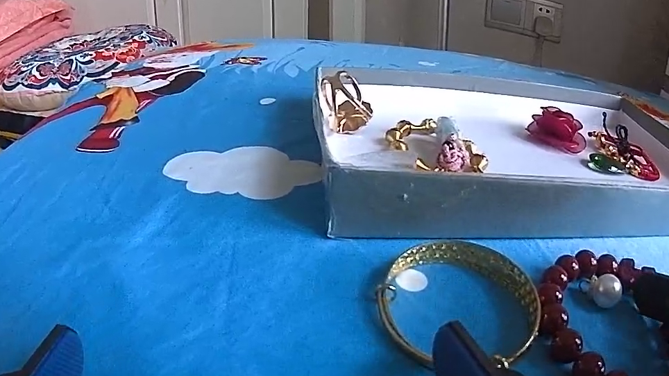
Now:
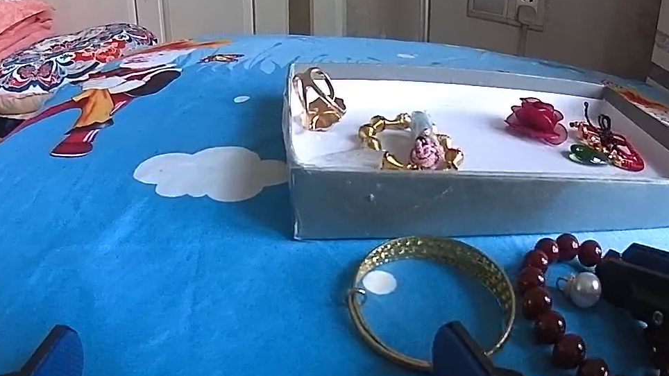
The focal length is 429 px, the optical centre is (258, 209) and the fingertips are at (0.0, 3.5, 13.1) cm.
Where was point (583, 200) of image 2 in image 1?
[602, 206]
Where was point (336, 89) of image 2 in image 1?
[363, 93]
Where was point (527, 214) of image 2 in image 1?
[549, 219]
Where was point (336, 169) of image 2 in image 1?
[371, 168]
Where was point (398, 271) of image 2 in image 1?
[430, 271]
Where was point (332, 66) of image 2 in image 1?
[356, 71]
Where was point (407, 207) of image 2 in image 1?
[436, 208]
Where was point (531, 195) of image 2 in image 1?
[553, 200]
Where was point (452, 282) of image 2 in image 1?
[478, 282]
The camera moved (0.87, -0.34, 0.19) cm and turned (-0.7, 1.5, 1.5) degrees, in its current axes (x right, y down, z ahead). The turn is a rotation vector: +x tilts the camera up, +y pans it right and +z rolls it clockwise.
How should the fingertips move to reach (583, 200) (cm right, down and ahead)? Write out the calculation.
Match in image 1: (602, 206)
Lens distortion: too large to triangulate
Estimated depth ≈ 15.5 cm
Right of the camera ≈ 14.9 cm
Down from the camera ≈ -0.4 cm
Offset = (right, down, depth) - fingertips = (14.9, -0.4, 15.5) - (0.0, 3.5, 13.1) = (14.9, -3.9, 2.4) cm
Between the fingers? no
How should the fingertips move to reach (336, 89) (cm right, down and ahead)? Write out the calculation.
Match in image 1: (363, 93)
Lens distortion: too large to triangulate
Estimated depth ≈ 29.8 cm
Right of the camera ≈ 5.6 cm
Down from the camera ≈ -8.7 cm
Offset = (right, down, depth) - fingertips = (5.6, -8.7, 29.8) - (0.0, 3.5, 13.1) = (5.6, -12.2, 16.7) cm
Between the fingers? no
